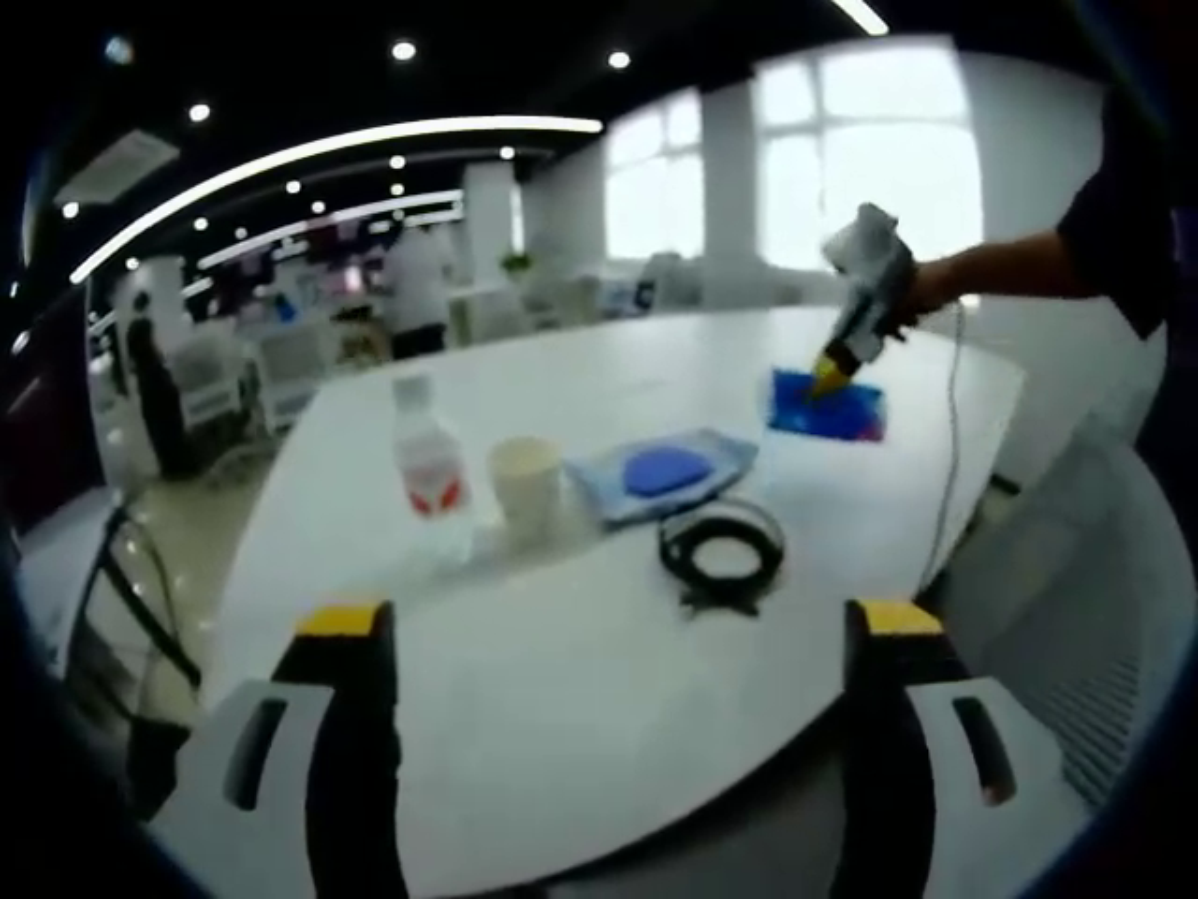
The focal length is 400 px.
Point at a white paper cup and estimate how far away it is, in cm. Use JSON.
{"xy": [526, 463], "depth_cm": 34.8}
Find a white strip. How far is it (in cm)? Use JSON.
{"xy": [468, 122], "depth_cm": 323.3}
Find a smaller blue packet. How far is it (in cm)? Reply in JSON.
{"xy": [850, 412], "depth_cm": 35.2}
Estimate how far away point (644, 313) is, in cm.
283.2
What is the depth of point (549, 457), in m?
0.36
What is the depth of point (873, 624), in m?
0.07
